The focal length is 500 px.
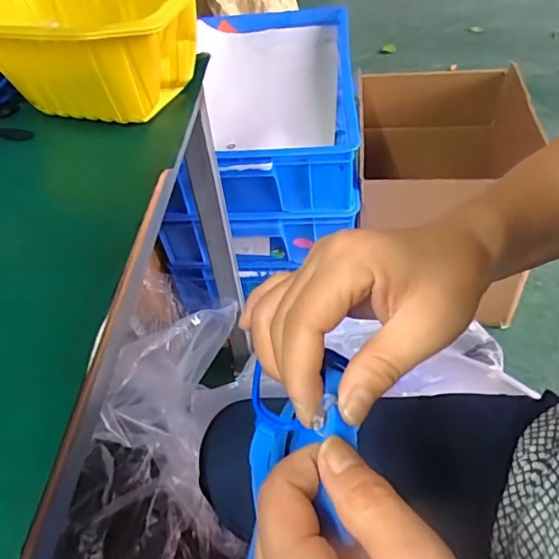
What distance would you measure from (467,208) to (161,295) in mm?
817

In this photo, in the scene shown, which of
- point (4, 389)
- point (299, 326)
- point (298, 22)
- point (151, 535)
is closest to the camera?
point (299, 326)

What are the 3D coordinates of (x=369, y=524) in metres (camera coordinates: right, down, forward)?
(0.030, 0.081, 0.171)

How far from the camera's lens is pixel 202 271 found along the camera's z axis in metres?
1.064

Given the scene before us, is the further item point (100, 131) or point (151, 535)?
point (151, 535)

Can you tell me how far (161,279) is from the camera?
1042mm

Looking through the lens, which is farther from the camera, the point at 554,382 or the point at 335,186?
the point at 554,382

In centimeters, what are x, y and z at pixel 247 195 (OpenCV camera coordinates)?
(-5.8, -15.2, 89.2)

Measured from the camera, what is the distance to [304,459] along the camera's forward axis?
0.198m

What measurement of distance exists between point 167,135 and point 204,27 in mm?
898

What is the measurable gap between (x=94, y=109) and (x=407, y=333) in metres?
0.465

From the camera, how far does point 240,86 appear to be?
1.228m

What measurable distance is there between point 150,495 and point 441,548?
2.604ft

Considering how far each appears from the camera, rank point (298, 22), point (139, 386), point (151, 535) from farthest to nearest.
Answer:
point (298, 22) > point (139, 386) > point (151, 535)

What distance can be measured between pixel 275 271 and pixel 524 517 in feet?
2.457

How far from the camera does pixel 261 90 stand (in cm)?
125.7

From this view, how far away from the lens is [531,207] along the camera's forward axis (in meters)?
0.274

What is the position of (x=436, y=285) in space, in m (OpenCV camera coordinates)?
(0.067, 0.002, 0.211)

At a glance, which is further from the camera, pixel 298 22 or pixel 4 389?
pixel 298 22

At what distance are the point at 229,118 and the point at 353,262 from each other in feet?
3.846

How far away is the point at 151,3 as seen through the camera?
1.922 ft

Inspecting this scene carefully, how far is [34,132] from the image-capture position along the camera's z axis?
1.833 ft

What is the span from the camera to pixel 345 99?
95.4cm
